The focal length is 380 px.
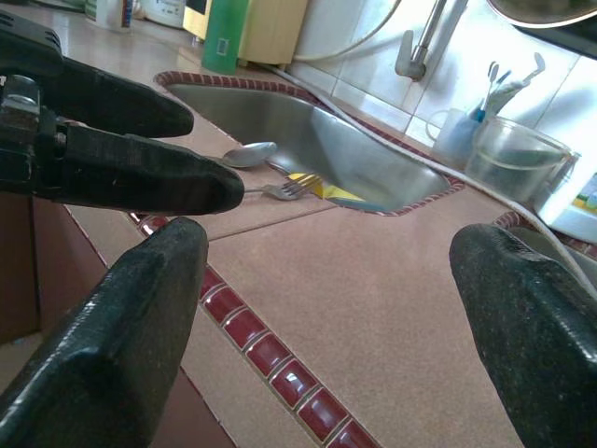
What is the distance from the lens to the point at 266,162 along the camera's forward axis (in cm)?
37.9

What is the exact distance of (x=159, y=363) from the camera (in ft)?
0.221

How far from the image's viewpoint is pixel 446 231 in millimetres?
382

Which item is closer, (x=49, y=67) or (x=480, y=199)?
(x=49, y=67)

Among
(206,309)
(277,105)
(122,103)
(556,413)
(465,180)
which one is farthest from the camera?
(277,105)

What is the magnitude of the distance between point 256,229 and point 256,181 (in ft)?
0.257

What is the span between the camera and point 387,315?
0.790ft

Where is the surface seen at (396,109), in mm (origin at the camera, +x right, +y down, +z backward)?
(187, -208, -712)

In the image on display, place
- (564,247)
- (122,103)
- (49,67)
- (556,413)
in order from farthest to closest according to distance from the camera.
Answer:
(564,247)
(122,103)
(49,67)
(556,413)

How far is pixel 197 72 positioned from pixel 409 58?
0.349 m

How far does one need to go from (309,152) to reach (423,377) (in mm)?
586

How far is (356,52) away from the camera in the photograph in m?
0.743

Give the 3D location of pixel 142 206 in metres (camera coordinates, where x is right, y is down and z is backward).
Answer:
(-0.055, -0.004, -0.133)

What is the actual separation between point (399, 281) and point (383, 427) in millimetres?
121

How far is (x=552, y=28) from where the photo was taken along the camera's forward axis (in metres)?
0.511

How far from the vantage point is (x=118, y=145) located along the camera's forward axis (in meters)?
0.119

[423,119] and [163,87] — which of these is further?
[423,119]

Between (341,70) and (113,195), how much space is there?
2.400 feet

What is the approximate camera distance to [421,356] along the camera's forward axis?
0.219 metres

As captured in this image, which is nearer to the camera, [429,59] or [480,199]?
[480,199]

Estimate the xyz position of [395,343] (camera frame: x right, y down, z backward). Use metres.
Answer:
(0.057, 0.074, -0.221)

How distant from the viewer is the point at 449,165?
1.979ft

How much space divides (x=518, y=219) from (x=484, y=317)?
1.595 feet
